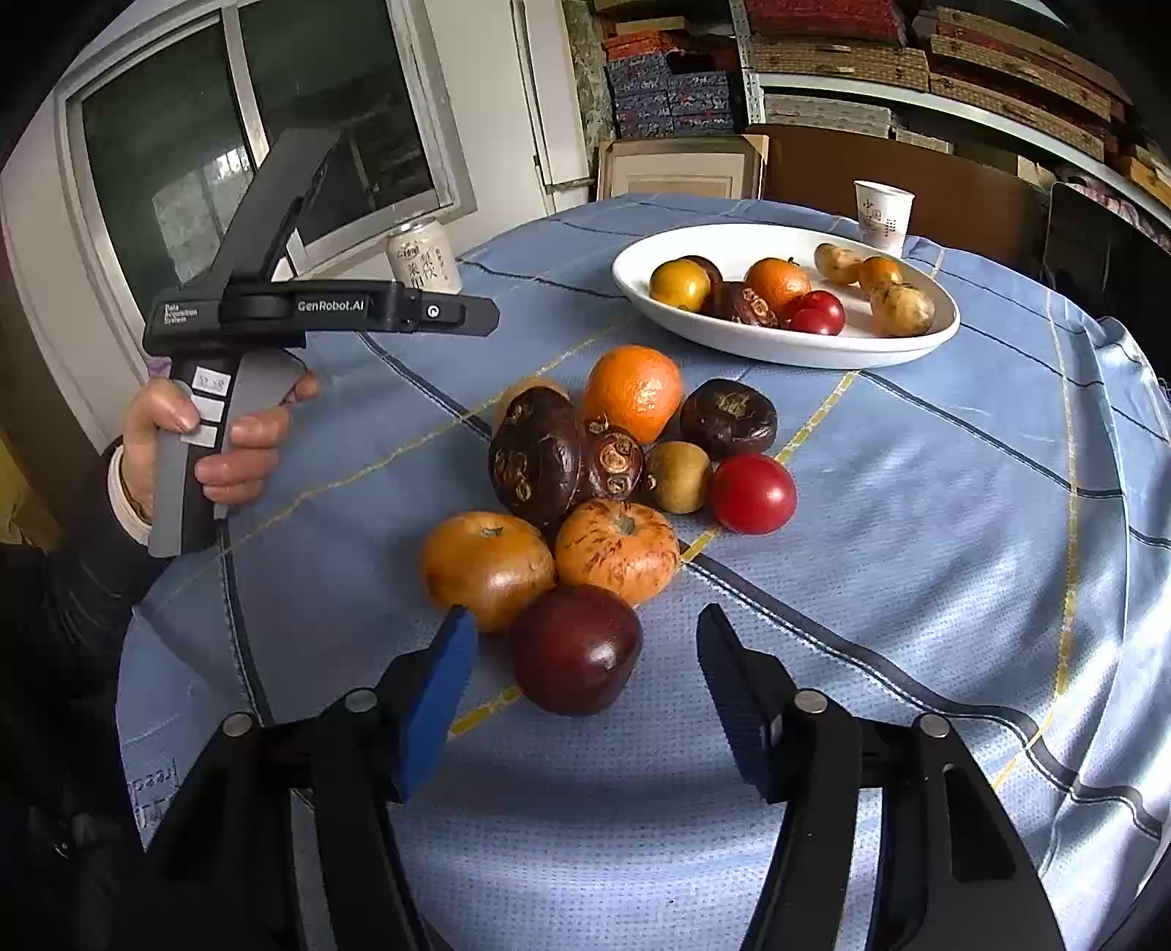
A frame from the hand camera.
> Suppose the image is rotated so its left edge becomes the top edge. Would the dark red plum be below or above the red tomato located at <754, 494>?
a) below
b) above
b
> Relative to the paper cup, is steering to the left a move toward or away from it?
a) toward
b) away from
b
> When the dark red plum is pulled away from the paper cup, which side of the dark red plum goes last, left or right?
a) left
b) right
b
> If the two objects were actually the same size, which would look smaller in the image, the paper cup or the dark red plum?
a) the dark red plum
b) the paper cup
b
